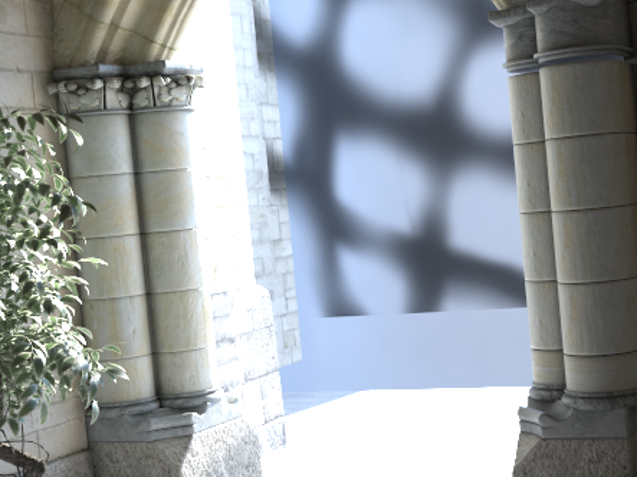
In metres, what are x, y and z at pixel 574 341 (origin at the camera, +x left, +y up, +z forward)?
(-0.82, -0.33, 4.01)

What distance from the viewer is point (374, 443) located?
19.7ft

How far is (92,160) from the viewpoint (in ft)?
15.8

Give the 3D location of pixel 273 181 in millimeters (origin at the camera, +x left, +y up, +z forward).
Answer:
(227, 294, 6638)

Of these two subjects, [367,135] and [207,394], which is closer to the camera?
[207,394]

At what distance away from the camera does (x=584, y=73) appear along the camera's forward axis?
12.9 feet

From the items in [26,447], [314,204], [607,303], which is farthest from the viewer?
[314,204]

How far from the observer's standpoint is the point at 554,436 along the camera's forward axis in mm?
4049

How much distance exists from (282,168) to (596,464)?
3026mm

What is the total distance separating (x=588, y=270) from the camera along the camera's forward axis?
13.0 feet

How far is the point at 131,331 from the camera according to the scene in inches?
191

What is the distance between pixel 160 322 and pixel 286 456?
1.30 m

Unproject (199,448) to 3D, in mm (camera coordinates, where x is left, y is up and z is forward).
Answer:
(445, -793, 4837)

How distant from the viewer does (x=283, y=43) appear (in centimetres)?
656

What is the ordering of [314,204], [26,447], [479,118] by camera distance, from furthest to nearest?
[314,204] > [479,118] > [26,447]

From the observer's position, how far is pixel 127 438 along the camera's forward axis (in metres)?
4.81

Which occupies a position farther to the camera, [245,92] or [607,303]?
[245,92]

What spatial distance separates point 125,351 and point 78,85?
101cm

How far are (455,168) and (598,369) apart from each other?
2.34 m

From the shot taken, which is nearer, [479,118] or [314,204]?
[479,118]

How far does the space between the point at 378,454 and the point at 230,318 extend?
0.91 meters

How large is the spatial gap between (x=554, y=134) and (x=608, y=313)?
1.95 ft

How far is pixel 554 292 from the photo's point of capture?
418cm
